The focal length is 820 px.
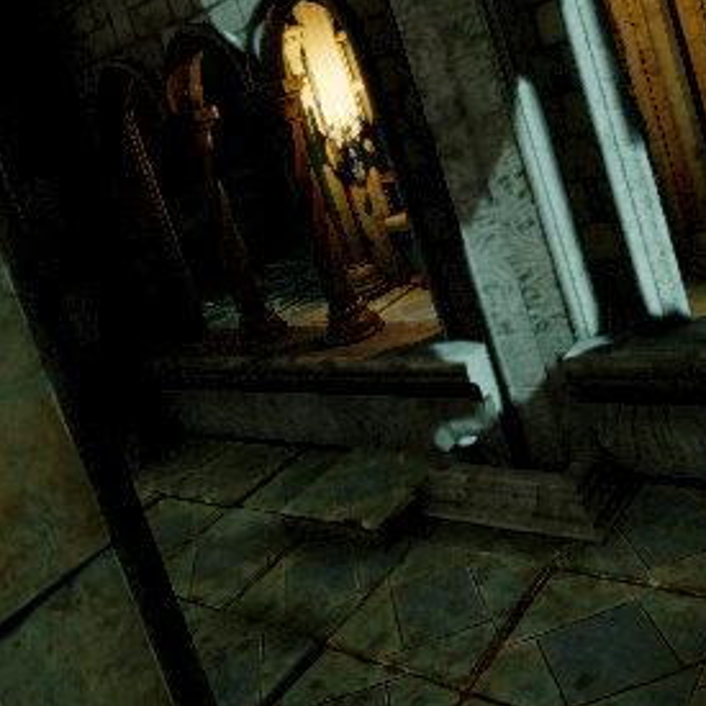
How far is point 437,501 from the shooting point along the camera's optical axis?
15.9 ft

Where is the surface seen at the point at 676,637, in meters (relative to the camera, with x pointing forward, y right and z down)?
(3.57, 1.27, 1.07)

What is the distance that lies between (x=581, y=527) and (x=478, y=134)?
203 centimetres

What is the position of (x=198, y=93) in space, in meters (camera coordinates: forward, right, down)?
(5.90, -1.17, -1.97)

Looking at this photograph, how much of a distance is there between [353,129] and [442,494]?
5272 millimetres

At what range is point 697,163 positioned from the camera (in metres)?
6.58

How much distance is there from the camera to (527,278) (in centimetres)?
453

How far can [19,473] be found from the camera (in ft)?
6.69

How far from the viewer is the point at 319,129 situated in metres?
8.98

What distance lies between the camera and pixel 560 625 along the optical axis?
3.83m

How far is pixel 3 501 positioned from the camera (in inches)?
79.3

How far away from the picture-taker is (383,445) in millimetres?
5727

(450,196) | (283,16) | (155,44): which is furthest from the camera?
(155,44)

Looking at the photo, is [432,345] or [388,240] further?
[388,240]

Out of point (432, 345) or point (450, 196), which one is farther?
point (432, 345)

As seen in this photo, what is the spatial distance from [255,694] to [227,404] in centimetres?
298

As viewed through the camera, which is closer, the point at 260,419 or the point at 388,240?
the point at 260,419

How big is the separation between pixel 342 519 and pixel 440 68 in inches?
101

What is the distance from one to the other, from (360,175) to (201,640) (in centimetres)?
582

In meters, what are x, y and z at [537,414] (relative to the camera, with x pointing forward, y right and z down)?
(4.93, 1.06, 0.30)

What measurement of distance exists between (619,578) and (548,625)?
40 centimetres

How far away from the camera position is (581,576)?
4.06 metres

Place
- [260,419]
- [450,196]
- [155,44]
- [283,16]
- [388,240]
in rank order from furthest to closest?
[388,240] > [260,419] > [155,44] > [283,16] > [450,196]
